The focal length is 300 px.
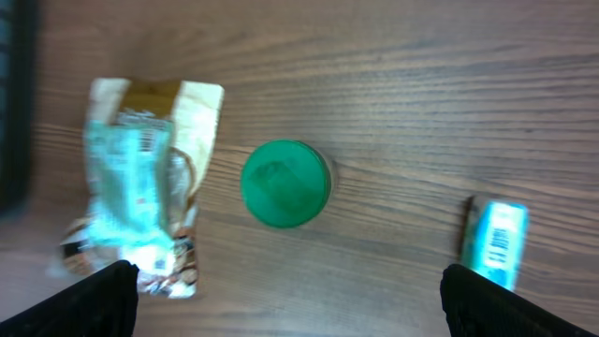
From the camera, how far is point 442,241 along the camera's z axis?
0.275 metres

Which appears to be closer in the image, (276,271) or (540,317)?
(540,317)

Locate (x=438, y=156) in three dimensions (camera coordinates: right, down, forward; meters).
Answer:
(0.129, -0.009, 0.276)

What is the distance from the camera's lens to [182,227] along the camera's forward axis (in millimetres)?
311

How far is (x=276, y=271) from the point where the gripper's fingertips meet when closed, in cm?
22.6

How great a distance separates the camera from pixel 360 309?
29.0 centimetres

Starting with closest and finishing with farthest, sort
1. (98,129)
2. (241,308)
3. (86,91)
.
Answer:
1. (98,129)
2. (241,308)
3. (86,91)

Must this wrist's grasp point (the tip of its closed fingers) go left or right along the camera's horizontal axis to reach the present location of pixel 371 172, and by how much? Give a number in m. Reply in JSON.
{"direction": "right", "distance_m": 0.071}

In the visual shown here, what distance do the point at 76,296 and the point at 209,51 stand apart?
0.991 ft

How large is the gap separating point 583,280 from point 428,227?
0.419ft

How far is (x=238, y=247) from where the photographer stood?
318mm

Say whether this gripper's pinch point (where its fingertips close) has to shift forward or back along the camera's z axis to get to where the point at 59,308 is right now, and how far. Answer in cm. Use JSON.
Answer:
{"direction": "back", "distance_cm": 3.0}

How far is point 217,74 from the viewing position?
1.061 feet

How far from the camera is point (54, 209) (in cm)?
36.9

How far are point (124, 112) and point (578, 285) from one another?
45.0 cm

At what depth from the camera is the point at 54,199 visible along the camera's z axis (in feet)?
1.209

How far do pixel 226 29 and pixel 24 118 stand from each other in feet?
0.889

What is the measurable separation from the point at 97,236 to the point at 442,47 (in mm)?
353

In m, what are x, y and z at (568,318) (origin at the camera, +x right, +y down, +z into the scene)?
(0.228, 0.128, 0.254)

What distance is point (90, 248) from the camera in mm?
309

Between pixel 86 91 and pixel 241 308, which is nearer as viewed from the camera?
pixel 241 308

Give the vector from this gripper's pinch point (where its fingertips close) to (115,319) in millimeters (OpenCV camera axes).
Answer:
(-50, 8, -11)

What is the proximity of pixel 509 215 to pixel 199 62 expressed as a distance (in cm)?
31.8

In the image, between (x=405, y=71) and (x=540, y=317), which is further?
(x=405, y=71)

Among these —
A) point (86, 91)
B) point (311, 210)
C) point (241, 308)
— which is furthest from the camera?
point (86, 91)

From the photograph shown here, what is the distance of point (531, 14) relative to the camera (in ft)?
0.856

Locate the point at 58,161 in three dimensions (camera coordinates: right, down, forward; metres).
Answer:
(-0.291, -0.007, 0.367)
